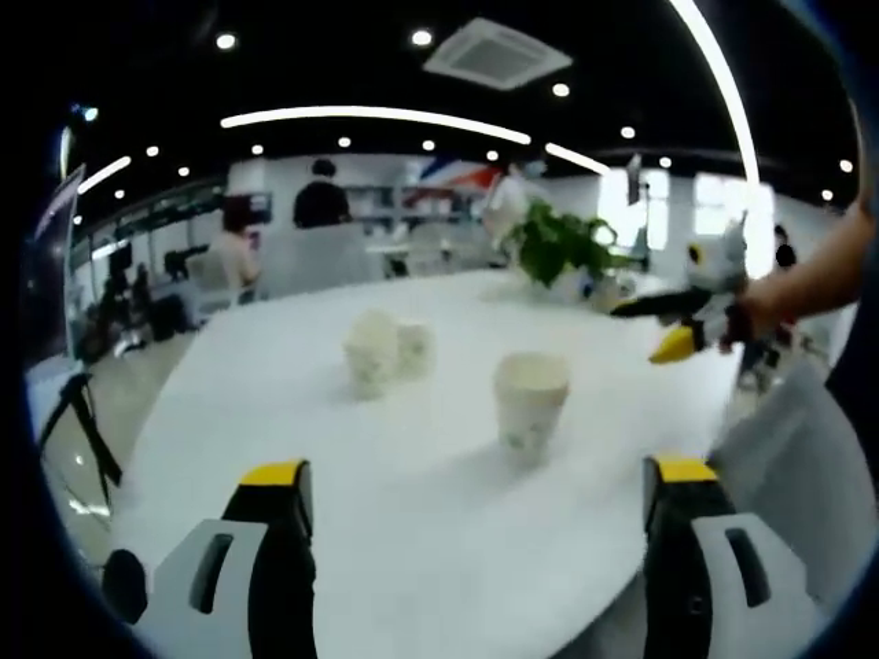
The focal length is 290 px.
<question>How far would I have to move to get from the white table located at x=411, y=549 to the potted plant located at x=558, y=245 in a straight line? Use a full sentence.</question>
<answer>The segment joining the white table located at x=411, y=549 and the potted plant located at x=558, y=245 has a length of 76.7 cm.</answer>
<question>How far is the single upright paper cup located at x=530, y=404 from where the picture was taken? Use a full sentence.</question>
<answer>The picture puts the single upright paper cup located at x=530, y=404 at a depth of 23.6 cm.</answer>
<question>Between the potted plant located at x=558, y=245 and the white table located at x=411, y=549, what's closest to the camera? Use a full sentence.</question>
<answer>Comparing how far the potted plant located at x=558, y=245 and the white table located at x=411, y=549 are from the camera, the nearer is the white table.</answer>
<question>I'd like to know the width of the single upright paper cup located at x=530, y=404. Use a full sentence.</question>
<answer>The single upright paper cup located at x=530, y=404 is roughly 5.8 cm across.</answer>
